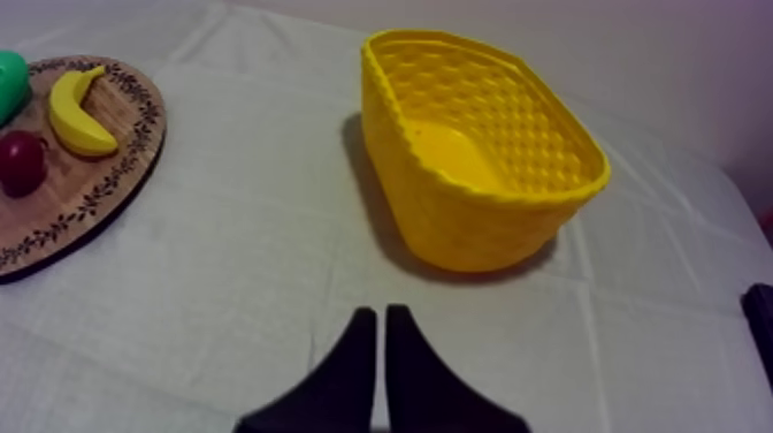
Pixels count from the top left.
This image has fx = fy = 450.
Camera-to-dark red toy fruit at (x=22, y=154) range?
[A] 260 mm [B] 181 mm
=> [A]
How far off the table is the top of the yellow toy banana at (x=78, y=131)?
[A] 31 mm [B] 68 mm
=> [A]
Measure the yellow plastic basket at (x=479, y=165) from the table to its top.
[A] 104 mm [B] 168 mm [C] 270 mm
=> [A]
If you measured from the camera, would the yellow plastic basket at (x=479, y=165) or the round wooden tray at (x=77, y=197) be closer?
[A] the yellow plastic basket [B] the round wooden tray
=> [B]
